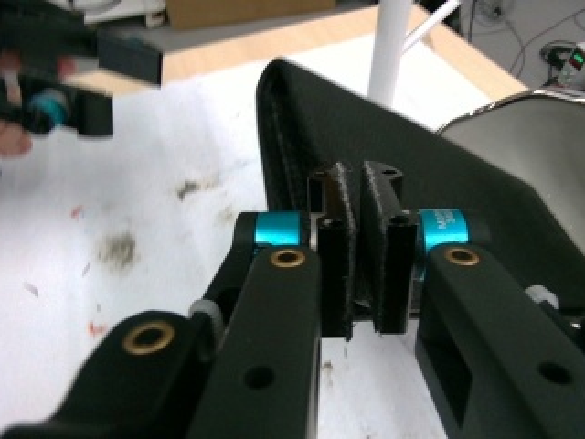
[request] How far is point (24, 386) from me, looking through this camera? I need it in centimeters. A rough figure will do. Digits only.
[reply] 22
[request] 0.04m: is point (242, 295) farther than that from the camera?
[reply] Yes.
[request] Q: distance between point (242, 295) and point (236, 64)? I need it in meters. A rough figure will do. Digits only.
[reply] 0.40
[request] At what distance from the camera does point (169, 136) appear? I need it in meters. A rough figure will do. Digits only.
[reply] 0.34
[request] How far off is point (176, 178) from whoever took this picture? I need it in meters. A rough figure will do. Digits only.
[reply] 0.31
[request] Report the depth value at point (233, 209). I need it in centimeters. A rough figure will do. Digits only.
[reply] 29
